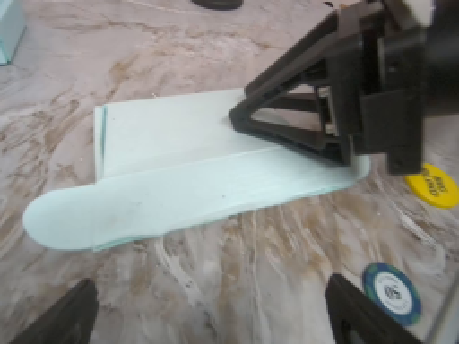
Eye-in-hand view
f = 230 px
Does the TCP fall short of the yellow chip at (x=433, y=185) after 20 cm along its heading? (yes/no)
No.
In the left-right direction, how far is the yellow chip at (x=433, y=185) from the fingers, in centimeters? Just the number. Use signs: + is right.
+23.0
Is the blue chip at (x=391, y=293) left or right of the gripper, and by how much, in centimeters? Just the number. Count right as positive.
+13.8
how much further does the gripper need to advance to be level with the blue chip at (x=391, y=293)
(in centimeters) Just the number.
5.1
